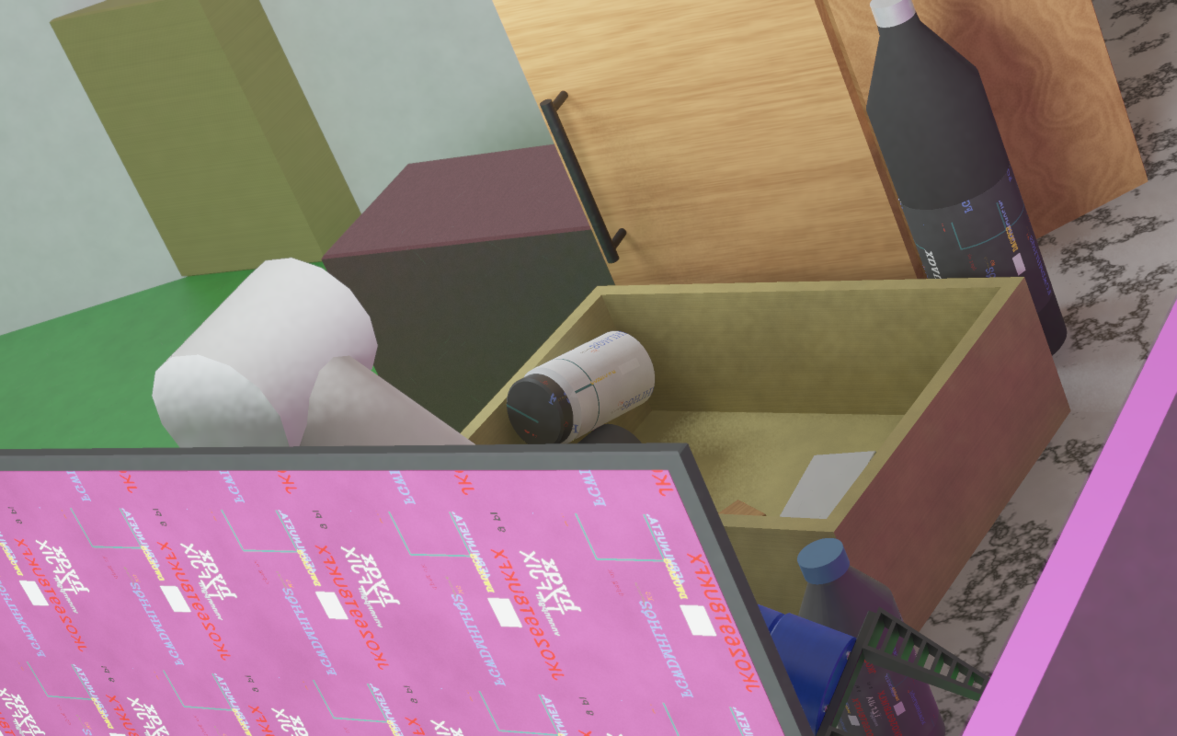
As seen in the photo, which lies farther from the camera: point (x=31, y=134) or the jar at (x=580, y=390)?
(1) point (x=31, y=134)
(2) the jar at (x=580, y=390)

1

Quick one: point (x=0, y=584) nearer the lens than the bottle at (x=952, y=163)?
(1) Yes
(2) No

1

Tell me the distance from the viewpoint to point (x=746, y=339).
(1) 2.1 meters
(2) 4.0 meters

1

